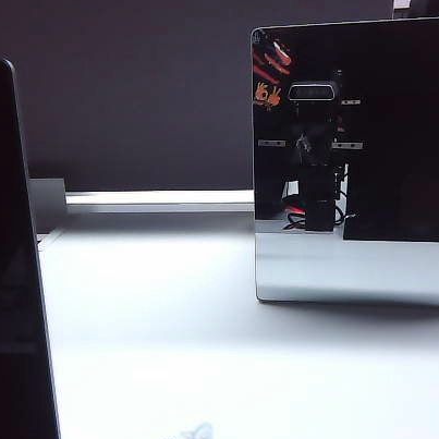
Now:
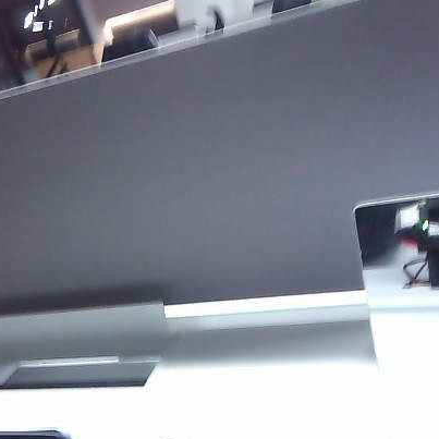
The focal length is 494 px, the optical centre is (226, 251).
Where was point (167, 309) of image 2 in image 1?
[67, 195]
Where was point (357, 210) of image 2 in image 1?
[257, 31]
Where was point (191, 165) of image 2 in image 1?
[111, 41]
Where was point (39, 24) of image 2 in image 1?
out of view
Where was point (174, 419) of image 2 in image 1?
[67, 261]
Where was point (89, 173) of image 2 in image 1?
[7, 35]
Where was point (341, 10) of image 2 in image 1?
out of view
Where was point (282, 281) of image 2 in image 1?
[181, 171]
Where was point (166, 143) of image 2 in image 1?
[89, 15]
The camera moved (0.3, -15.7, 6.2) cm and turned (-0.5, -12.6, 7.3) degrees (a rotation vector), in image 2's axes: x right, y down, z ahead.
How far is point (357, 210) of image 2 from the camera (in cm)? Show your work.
In image 1: (257, 31)
Lens distortion: small
With the camera's turn undone = (257, 31) rotated by (0.5, 12.6, -7.3) degrees = (339, 9)
Parallax in y = 9 - 210 = -201 px
Pixels from centre = 9 - 251 = -242 px
Depth = (focal length * move down - pixels from centre * move ahead) / parallax = (494 * (-15.7) - (-242) * 6.2) / (-201) = (-7755.8 - (-1500.4)) / (-201) = -6255.4 / (-201) = 31.1 cm
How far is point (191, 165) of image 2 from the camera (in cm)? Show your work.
In image 1: (111, 41)
Lens distortion: small
With the camera's turn undone = (111, 41) rotated by (0.5, 12.6, -7.3) degrees = (196, 52)
Parallax in y = 52 - 165 = -113 px
Pixels from centre = 52 - 251 = -199 px
Depth = (focal length * move down - pixels from centre * move ahead) / parallax = (494 * (-15.7) - (-199) * 6.2) / (-113) = (-7755.8 - (-1233.8)) / (-113) = -6522 / (-113) = 57.7 cm
